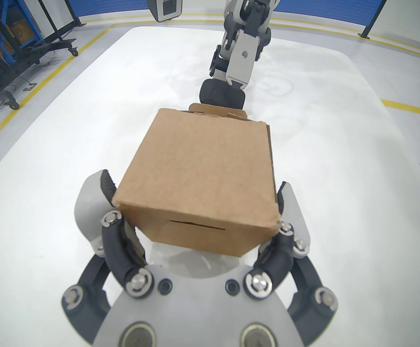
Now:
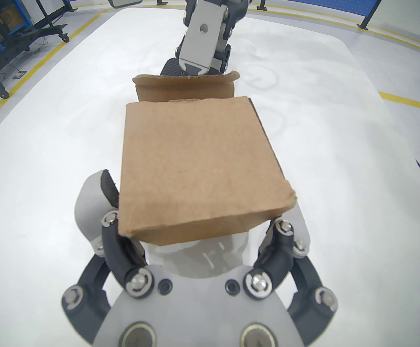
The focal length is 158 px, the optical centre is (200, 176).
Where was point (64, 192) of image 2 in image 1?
hidden
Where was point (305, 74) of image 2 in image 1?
[316, 84]
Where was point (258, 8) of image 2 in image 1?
hidden
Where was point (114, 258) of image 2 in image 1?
on the gripper
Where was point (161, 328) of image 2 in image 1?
on the gripper
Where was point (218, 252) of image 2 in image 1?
hidden
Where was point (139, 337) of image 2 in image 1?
on the gripper
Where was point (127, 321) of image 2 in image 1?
on the gripper
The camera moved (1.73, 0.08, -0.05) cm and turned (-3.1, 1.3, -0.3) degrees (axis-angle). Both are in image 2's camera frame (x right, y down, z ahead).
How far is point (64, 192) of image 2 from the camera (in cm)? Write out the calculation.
In image 1: hidden, so can't triangulate
Estimated depth ≈ 15.2 cm
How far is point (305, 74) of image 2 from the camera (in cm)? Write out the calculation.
In image 1: (316, 84)
Lens distortion: too large to triangulate
Estimated depth ≈ 27.0 cm
